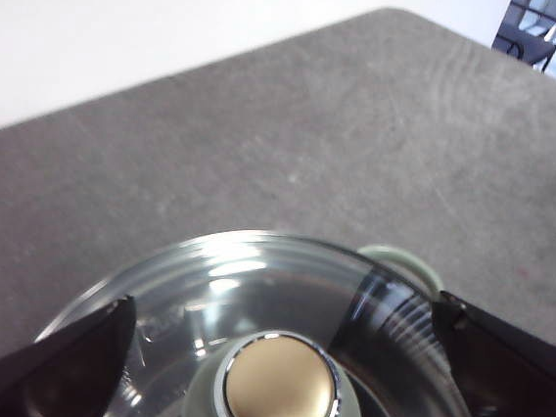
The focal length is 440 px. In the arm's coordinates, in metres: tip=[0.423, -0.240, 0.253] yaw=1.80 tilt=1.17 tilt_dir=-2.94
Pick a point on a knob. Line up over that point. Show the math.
Knob: pixel (281, 392)
Spot straight below the gripper: (277, 380)
Offset right in the picture ≈ 0.002 m
Offset up in the picture ≈ -0.005 m
Picture right, in the arm's axes = (cos(yaw), sin(yaw)) = (cos(1.80), sin(1.80)) = (-0.227, 0.974)
Picture up, in the arm's axes = (-sin(yaw), cos(yaw)) = (-0.974, -0.227)
Move = offset right × picture right + offset up × picture up = 0.002 × (-0.227, 0.974) + (-0.005) × (-0.974, -0.227) = (0.004, 0.003) m
New position = tip + move = (0.423, -0.240) + (0.004, 0.003) = (0.427, -0.237) m
Distance to move = √(0.004² + 0.003²) = 0.005 m
Already lined up (within 0.02 m)? 0.005 < 0.02, so yes
